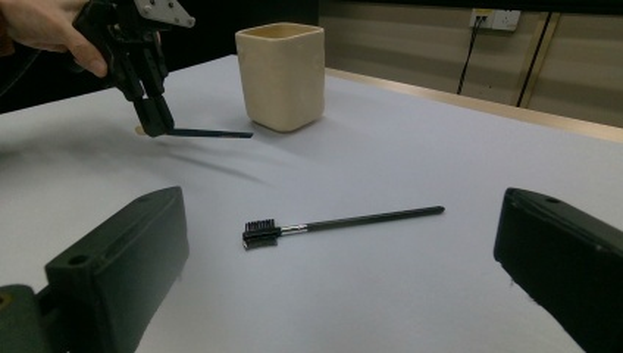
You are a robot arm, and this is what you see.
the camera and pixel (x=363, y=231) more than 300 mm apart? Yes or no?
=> no
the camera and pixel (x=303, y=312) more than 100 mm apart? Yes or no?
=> yes
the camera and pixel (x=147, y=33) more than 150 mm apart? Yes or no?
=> yes
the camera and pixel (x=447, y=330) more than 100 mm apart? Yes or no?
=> yes
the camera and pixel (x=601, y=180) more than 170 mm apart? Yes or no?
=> yes
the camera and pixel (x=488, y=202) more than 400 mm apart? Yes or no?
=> no
